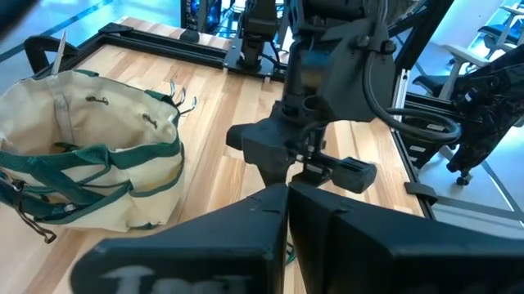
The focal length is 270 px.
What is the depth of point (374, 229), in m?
0.05
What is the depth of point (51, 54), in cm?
56.6
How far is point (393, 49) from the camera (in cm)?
19.6
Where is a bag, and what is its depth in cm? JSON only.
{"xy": [92, 147], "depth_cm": 25.3}
